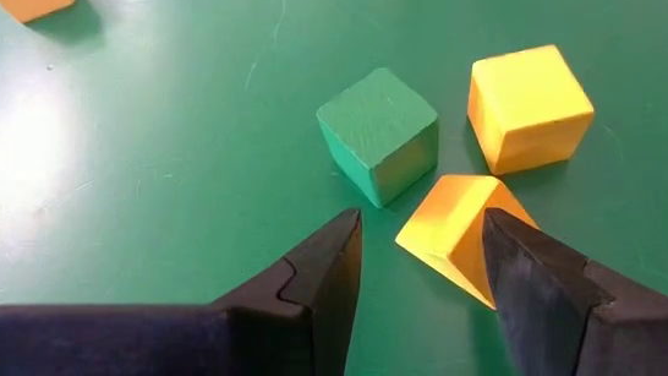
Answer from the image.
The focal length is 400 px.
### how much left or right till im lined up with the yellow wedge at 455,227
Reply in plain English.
Estimate: 9 millimetres to the right.

